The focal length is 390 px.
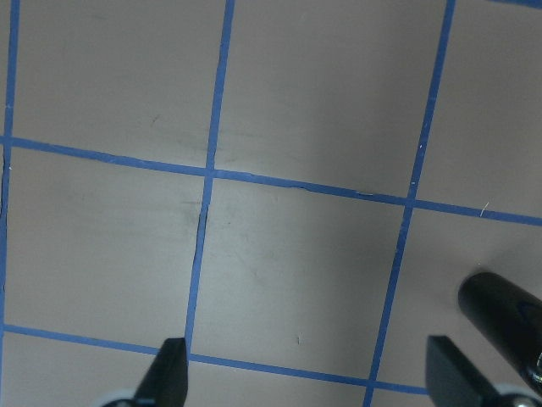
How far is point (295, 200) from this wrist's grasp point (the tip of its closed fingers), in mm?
313

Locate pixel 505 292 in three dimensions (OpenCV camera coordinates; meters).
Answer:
(0.249, 0.097, 0.422)

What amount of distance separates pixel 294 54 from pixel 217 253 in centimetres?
24.9

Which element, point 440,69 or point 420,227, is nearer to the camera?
point 440,69

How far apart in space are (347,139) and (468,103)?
0.14 metres

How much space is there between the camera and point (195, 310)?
49.1 cm

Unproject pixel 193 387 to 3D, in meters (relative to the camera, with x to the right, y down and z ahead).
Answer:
(-0.105, 0.240, 0.508)

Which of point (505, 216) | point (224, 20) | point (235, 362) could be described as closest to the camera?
point (224, 20)

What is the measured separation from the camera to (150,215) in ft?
1.55

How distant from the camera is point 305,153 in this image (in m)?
0.46

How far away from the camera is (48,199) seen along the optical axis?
0.47m

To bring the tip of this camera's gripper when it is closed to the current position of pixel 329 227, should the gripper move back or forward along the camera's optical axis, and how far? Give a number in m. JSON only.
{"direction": "forward", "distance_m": 0.311}

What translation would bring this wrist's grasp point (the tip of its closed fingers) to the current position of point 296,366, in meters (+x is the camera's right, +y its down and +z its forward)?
(0.016, 0.151, 0.340)

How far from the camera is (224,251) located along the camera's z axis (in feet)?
1.57

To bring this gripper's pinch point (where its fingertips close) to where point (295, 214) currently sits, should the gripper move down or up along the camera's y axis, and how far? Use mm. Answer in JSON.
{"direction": "up", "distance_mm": 44}

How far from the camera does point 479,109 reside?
44.7 cm

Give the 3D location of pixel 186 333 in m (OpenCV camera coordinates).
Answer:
(-0.111, 0.165, 0.496)

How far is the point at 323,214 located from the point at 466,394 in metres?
0.36

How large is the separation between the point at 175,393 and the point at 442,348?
0.09 metres

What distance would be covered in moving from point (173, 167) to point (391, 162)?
25.7 cm

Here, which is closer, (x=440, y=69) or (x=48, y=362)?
(x=440, y=69)

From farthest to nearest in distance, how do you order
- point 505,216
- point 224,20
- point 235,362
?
point 235,362 > point 505,216 > point 224,20

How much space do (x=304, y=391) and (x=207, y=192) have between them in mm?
285

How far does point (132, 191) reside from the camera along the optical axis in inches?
18.43

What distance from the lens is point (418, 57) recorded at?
43.9 cm

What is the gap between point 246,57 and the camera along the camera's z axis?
17.40 inches
